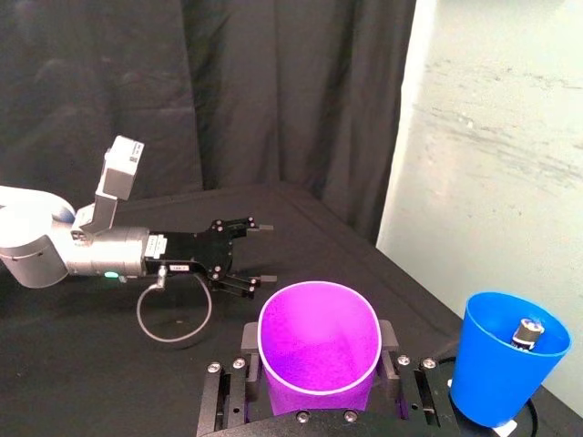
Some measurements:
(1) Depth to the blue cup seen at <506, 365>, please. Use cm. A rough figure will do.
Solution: 22 centimeters or so.
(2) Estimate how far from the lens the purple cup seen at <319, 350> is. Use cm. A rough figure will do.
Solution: Around 18 centimeters.
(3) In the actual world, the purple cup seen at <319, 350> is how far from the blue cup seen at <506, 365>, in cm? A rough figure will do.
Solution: Best guess: 13 centimeters.
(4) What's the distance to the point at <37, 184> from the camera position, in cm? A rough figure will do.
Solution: It's about 72 centimeters away.
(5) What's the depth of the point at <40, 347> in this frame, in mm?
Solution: 429 millimeters or so.
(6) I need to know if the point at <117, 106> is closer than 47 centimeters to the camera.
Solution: no
